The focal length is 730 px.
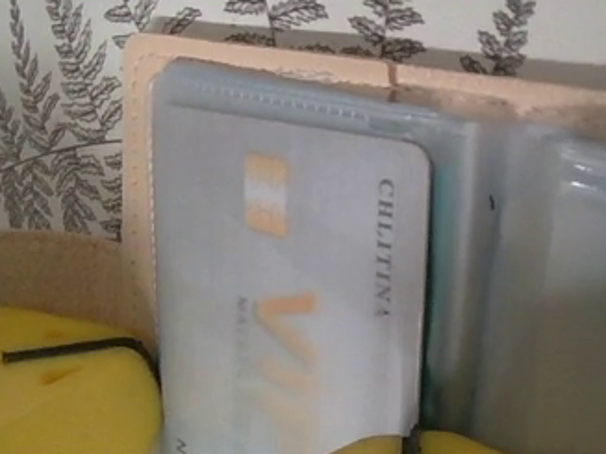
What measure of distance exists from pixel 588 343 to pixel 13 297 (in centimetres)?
11.5

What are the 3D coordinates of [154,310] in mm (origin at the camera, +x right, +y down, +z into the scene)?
(-26, 15, 132)

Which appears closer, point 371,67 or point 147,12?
point 371,67

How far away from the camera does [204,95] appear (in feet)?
0.367

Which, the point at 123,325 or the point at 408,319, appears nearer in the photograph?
the point at 408,319

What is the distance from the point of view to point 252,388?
0.372ft

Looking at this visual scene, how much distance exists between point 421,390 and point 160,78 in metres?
0.065

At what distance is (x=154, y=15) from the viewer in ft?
0.421

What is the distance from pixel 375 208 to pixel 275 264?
0.021 m

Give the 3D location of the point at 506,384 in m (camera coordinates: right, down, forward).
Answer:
(0.024, 0.018, 0.083)

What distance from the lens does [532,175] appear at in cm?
7.6

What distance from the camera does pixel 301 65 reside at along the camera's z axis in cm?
10.5

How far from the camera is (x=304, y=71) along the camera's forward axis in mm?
104

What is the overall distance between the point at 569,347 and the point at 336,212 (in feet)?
0.113

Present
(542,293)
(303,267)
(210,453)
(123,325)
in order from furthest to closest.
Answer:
(123,325) > (210,453) > (303,267) > (542,293)

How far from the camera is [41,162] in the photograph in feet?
0.539

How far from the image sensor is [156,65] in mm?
127

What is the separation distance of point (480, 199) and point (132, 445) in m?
0.078

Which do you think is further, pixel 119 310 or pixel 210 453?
pixel 119 310

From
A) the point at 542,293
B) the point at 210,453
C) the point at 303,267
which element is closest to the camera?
the point at 542,293

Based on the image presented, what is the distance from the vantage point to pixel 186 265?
0.121m

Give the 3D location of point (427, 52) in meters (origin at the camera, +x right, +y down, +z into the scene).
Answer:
(0.016, -0.022, 0.090)
